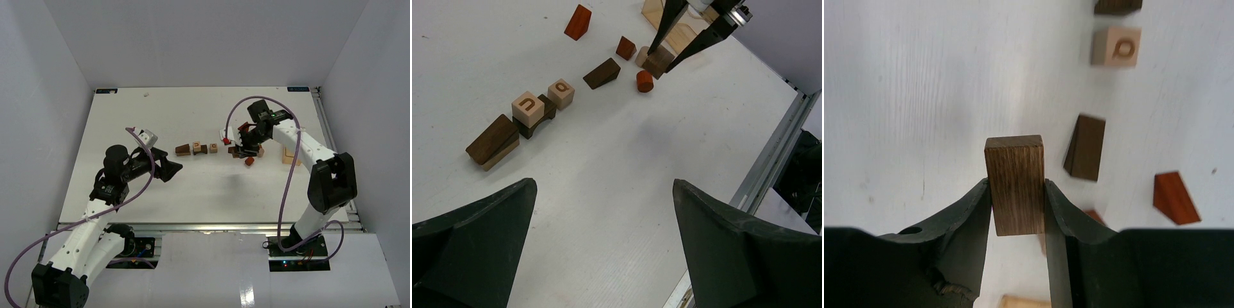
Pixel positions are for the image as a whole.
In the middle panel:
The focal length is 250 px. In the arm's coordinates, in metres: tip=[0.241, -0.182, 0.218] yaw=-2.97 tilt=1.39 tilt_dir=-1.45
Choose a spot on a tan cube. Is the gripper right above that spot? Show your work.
Tan cube: pixel (527, 107)
Where the gripper would land: (563, 243)
Gap right in the image ≈ -0.068 m
Gap up in the image ≈ 0.152 m
Image right, in the arm's axes = (cos(yaw), sin(yaw)) = (cos(-2.97), sin(-2.97)) = (-0.985, -0.171)
Image up, in the arm's axes = (-sin(yaw), cos(yaw)) = (0.171, -0.985)
Move = gap right · image right + gap up · image up = -0.068 · (-0.985, -0.171) + 0.152 · (0.171, -0.985) = (0.093, -0.138) m
Goal = tip + move = (0.241, -0.182) + (0.093, -0.138) = (0.334, -0.320) m
Distance to move = √(0.093² + (-0.138)²) = 0.166 m
Lined up (within 0.02 m)? 0.166 ≥ 0.02, so no
